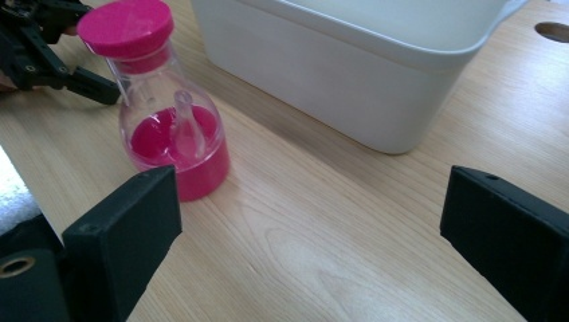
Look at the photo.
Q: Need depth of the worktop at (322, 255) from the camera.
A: 18.3 centimetres.
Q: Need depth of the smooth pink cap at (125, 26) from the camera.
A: 13.3 centimetres.
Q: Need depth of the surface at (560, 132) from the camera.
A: 24.2 centimetres.
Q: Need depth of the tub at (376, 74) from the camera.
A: 18.4 centimetres.
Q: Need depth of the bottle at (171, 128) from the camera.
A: 16.5 centimetres.
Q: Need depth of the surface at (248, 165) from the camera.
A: 22.9 centimetres.
